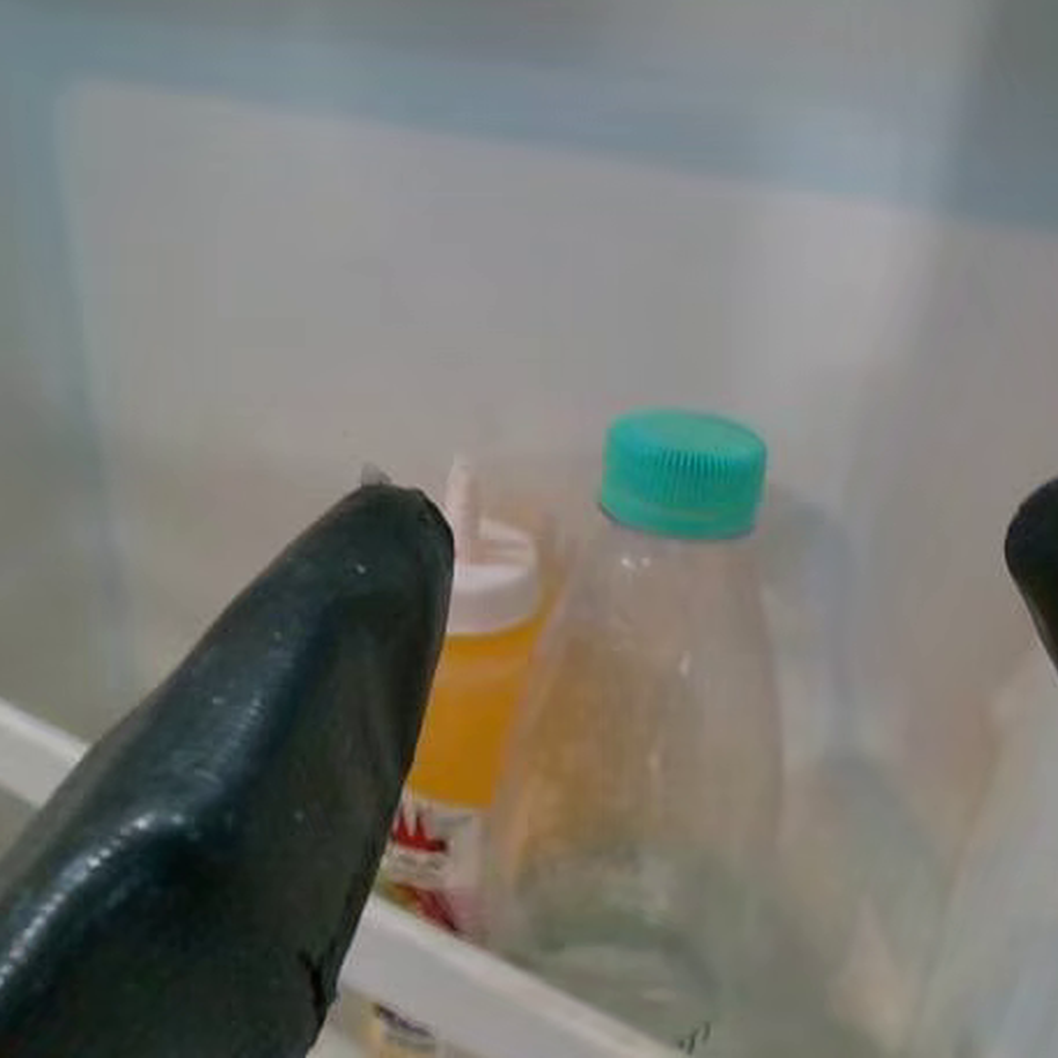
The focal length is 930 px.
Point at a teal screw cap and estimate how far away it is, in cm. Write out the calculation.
Position in the image: (684, 473)
Endpoints: (605, 466), (762, 483)
Size in pixels = √((762 − 605)² + (483 − 466)²) = 158 px
Actual size ≈ 2.8 cm
Depth = focal length × actual size / size in pixels = 930 × 2.8 / 158 = 16.5 cm
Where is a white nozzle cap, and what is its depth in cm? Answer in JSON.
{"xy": [498, 582], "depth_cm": 18.9}
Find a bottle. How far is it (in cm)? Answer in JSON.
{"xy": [637, 804], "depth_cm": 18.7}
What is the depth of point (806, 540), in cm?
20.8
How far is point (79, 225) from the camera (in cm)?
28.8
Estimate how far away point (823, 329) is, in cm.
19.7
